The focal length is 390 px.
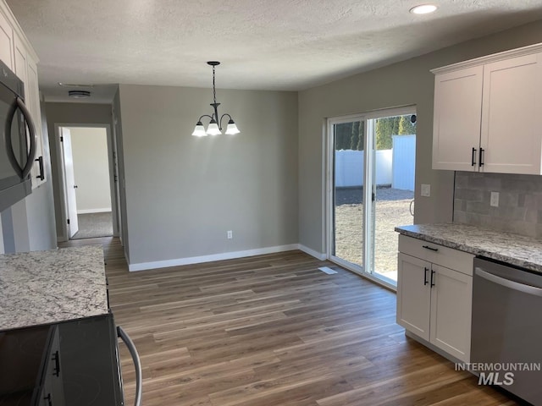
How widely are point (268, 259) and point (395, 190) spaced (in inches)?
87.3

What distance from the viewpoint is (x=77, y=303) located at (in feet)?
4.86

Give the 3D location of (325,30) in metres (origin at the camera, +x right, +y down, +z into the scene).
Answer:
(0.40, -1.28, 2.88)

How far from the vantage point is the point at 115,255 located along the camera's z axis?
6.15 meters

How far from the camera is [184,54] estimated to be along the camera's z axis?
3.52 metres

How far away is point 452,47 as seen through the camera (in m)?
3.35

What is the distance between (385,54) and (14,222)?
383 cm

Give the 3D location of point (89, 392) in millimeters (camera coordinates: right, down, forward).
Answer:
(-440, 458, 944)

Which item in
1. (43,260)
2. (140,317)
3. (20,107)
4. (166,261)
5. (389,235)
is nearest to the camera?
(20,107)

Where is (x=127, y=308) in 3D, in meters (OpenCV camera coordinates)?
(-1.47, 1.08, 4.00)

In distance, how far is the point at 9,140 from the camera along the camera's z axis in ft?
4.37

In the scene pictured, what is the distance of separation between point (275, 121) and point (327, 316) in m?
3.19

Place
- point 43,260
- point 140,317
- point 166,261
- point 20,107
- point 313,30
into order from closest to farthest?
point 20,107 < point 43,260 < point 313,30 < point 140,317 < point 166,261

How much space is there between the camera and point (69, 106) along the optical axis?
6.77 metres

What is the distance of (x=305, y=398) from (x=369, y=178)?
2.84 m

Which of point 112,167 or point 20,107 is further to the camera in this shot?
point 112,167

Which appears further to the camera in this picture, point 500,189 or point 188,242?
point 188,242

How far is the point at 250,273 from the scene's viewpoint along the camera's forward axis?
507cm

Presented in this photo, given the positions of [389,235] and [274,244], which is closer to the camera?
[389,235]

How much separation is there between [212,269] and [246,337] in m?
2.04

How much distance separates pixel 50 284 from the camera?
172 cm

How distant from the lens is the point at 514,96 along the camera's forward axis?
2.56m

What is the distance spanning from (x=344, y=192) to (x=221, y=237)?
1.89 meters
